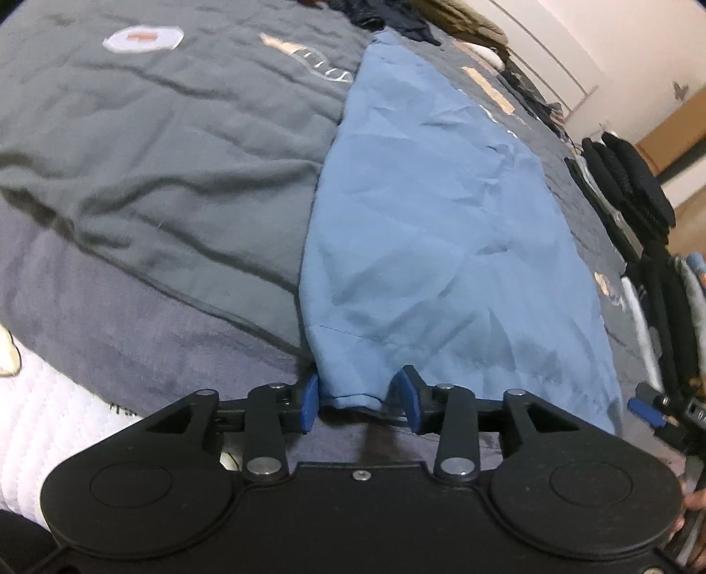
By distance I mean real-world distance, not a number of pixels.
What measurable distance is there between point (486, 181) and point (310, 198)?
0.19m

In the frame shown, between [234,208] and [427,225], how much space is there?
4.29 inches

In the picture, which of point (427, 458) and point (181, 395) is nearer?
point (181, 395)

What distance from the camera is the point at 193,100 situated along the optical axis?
16.2 cm

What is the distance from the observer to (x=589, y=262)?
44.6cm

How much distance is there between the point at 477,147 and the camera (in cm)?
31.7

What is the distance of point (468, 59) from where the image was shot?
902mm

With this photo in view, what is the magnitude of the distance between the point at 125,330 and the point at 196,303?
0.04 metres

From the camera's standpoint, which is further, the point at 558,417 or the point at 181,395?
the point at 181,395

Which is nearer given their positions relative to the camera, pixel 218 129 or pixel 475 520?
pixel 475 520

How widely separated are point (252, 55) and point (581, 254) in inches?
20.22

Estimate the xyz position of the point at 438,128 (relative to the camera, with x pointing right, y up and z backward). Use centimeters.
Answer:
(7.5, 15.9, -28.9)

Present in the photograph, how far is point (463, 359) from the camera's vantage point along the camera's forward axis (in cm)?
16.2

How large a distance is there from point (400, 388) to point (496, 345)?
0.236ft

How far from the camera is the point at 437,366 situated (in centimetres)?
15.3

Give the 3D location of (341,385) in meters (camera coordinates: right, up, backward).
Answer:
(-0.008, -0.037, -0.125)

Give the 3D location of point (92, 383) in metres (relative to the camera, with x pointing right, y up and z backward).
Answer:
(-0.111, -0.038, -0.098)

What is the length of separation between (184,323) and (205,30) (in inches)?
10.62

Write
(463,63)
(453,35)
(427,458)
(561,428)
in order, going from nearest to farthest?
(561,428)
(427,458)
(463,63)
(453,35)

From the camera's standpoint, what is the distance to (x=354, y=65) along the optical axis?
0.30 meters

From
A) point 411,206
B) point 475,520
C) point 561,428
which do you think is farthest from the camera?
point 411,206

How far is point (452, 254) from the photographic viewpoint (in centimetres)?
18.1

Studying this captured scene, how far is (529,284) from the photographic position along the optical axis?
9.03 inches
